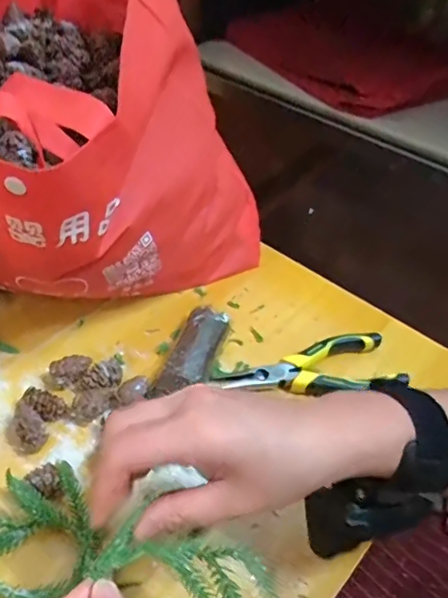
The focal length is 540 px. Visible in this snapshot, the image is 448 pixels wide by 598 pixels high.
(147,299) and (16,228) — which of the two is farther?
(147,299)

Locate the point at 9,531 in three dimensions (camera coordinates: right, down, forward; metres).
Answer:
(-0.136, 0.147, 0.321)

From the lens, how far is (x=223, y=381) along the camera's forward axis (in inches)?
17.34

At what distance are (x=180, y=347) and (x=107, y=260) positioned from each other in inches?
3.71

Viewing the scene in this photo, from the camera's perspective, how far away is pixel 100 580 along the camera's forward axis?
0.241m

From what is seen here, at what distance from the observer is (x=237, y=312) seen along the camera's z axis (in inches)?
20.34

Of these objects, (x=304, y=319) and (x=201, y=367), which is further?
(x=304, y=319)

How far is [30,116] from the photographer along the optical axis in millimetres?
323

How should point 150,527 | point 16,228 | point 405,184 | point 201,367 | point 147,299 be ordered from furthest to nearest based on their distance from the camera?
1. point 405,184
2. point 147,299
3. point 201,367
4. point 16,228
5. point 150,527

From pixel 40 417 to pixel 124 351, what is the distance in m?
0.099

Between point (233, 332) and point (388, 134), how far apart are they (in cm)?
36.9

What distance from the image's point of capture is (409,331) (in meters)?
0.531

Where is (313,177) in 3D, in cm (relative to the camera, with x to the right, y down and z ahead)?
(13.4, -18.1, 85.3)

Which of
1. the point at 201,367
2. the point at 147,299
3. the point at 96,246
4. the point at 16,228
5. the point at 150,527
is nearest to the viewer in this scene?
the point at 150,527

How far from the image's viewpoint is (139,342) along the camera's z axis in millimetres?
471

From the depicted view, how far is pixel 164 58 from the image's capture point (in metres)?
0.424

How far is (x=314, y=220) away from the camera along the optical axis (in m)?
0.927

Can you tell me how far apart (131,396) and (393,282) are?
0.637 meters

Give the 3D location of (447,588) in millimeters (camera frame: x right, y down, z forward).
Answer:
(166, 215, 391)

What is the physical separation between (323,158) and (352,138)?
75 millimetres

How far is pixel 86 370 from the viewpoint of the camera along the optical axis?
423 millimetres

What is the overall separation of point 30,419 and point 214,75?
2.018 feet
